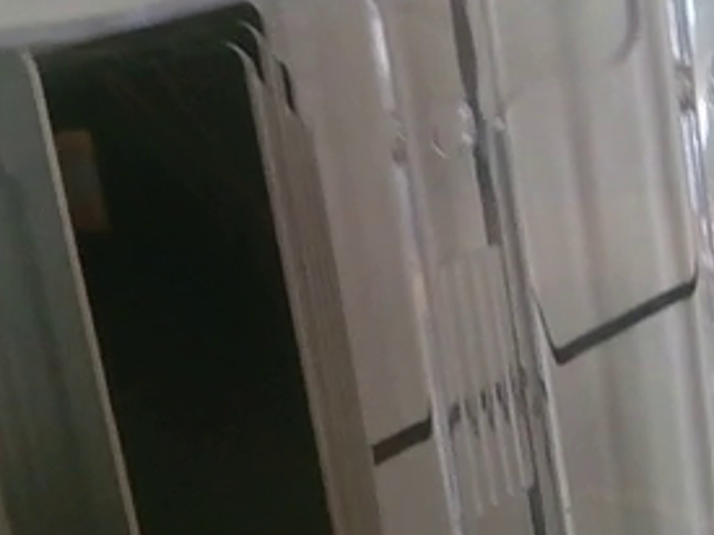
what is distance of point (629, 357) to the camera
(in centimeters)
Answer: 22.8 cm
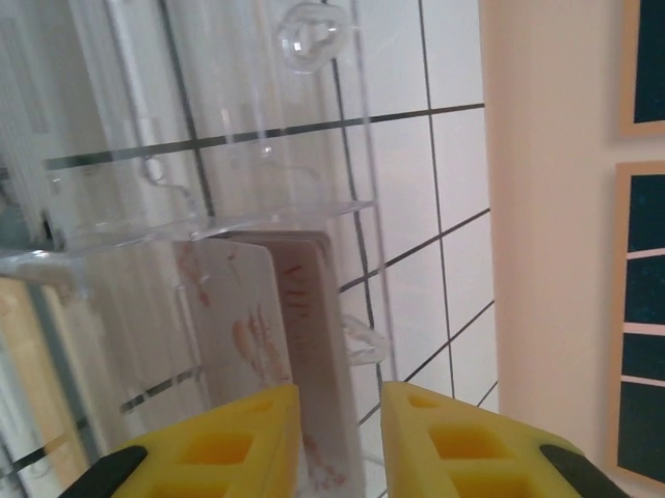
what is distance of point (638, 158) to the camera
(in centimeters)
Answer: 33.9 cm
